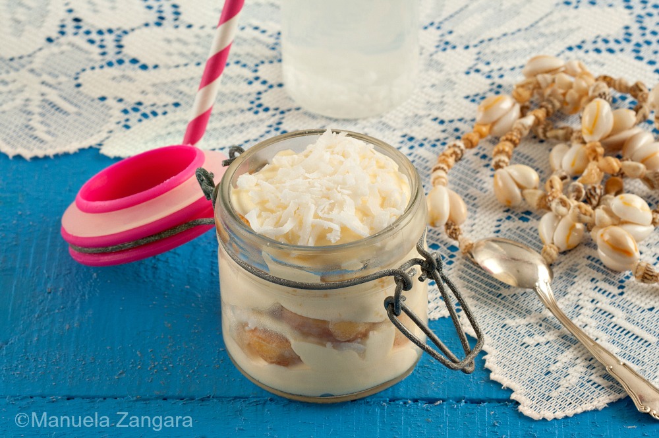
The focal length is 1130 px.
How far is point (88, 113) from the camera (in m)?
0.555
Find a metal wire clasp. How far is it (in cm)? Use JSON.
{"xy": [390, 303], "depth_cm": 38.3}
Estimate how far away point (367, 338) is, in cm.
39.4
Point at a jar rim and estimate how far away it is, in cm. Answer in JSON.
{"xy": [328, 247], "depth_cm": 37.3}
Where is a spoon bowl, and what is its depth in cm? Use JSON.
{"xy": [511, 262], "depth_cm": 45.4}
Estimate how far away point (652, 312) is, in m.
0.443
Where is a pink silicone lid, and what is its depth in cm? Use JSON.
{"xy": [140, 204], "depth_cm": 44.2}
